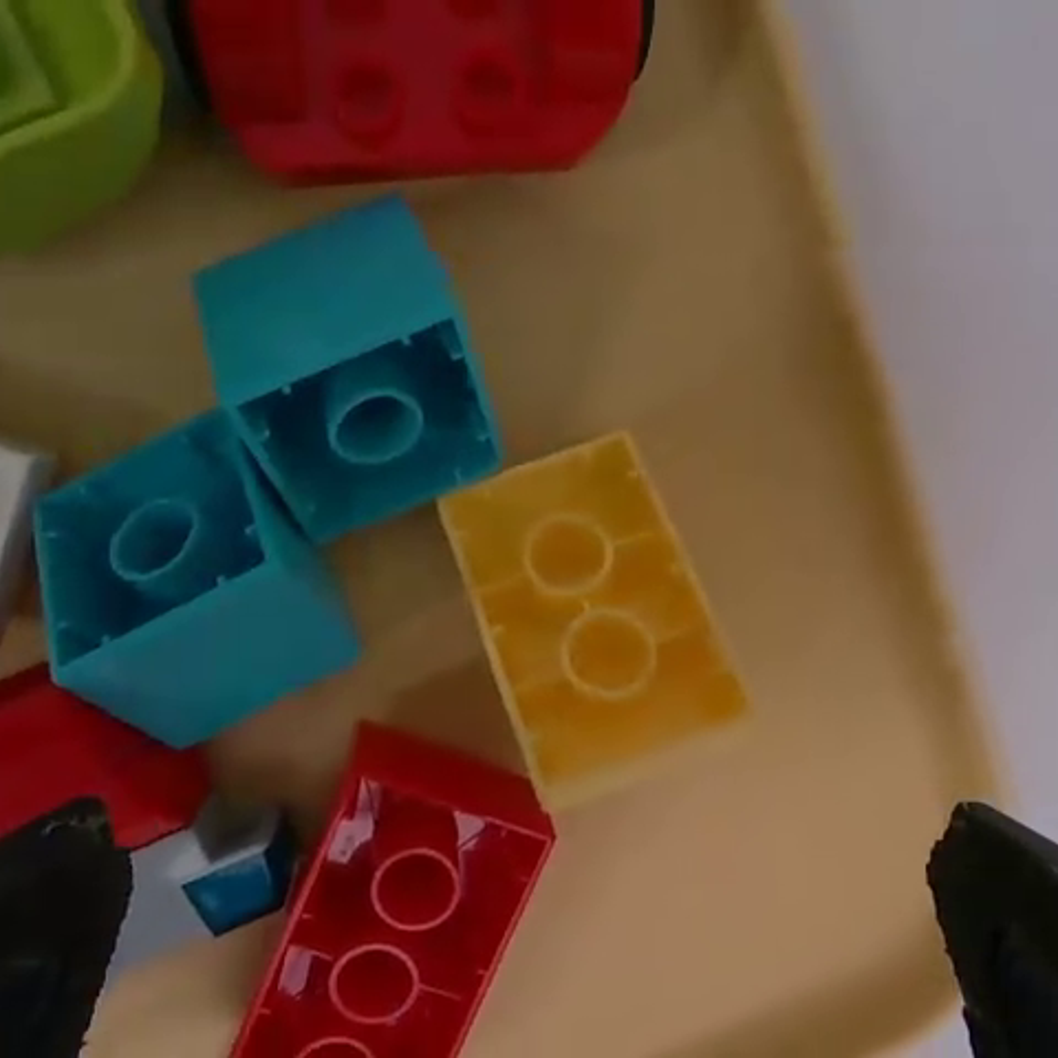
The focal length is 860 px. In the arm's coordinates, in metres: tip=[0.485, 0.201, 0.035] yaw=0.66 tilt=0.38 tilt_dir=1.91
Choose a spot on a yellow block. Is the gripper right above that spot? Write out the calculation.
Yellow block: pixel (596, 629)
Going straight down, the gripper lands at: (485, 710)
Error right in the image: about 0.014 m
Error up in the image: about 0.018 m
Image right, in the arm's axes = (cos(yaw), sin(yaw)) = (cos(0.66), sin(0.66)) = (0.790, 0.613)
Image up, in the arm's axes = (-sin(yaw), cos(yaw)) = (-0.613, 0.790)
Move = error right * image right + error up * image up = 0.014 * (0.790, 0.613) + 0.018 * (-0.613, 0.790) = (0.000, 0.023) m
Goal = tip + move = (0.485, 0.201) + (0.000, 0.023) = (0.485, 0.224) m
Distance to move = sqrt(0.000^2 + 0.023^2) = 0.023 m
Lined up (within 0.02 m)? 0.023 >= 0.02, so no
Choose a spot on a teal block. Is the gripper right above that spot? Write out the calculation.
Teal block: pixel (329, 309)
Going straight down, the gripper lands at: (485, 710)
Error right in the image: about -0.022 m
Error up in the image: about 0.063 m
Image right, in the arm's axes = (cos(yaw), sin(yaw)) = (cos(0.66), sin(0.66)) = (0.790, 0.613)
Image up, in the arm's axes = (-sin(yaw), cos(yaw)) = (-0.613, 0.790)
Move = error right * image right + error up * image up = -0.022 * (0.790, 0.613) + 0.063 * (-0.613, 0.790) = (-0.056, 0.036) m
Goal = tip + move = (0.485, 0.201) + (-0.056, 0.036) = (0.429, 0.237) m
Distance to move = sqrt((-0.056)^2 + 0.036^2) = 0.067 m
Lined up (within 0.02 m)? 0.067 >= 0.02, so no
